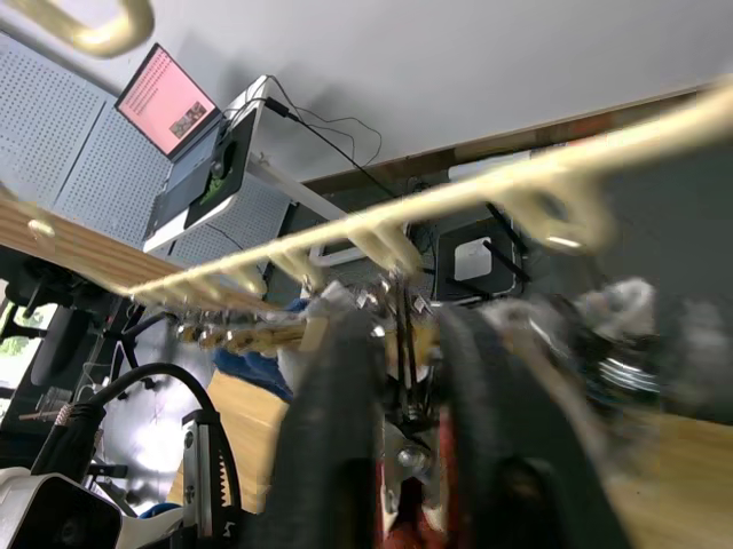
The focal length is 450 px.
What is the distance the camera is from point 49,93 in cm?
149.9

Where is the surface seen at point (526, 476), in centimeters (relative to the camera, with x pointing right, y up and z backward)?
(2.3, -3.0, -6.4)

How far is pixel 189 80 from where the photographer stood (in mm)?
1223

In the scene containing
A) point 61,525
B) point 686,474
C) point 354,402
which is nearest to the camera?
point 354,402

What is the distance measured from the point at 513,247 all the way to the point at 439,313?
108.8 centimetres

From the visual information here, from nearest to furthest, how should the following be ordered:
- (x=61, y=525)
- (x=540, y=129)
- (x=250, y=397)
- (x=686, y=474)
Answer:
(x=61, y=525) < (x=686, y=474) < (x=250, y=397) < (x=540, y=129)

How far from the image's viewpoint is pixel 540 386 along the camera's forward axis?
0.073 meters

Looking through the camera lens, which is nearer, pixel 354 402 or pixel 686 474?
pixel 354 402

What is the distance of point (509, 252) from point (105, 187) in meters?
1.417

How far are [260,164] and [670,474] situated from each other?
110.1 cm

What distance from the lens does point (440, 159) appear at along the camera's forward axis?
1.432 metres

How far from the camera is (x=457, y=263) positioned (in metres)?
1.209

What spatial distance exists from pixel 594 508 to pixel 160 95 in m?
1.501

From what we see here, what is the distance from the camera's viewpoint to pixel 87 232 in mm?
473

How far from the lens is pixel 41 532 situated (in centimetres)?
15.7

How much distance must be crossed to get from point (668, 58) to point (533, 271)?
51.9 cm

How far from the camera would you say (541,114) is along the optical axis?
1143mm

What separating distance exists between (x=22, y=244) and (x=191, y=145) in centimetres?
105.4

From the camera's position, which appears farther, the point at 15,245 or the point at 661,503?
the point at 15,245

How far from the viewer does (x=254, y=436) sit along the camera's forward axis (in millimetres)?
540

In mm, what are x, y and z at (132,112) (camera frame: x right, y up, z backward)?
(-746, 505, -1409)

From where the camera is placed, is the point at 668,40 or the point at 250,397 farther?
the point at 668,40

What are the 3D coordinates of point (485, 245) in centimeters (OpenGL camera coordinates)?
(29.1, 6.5, -111.1)
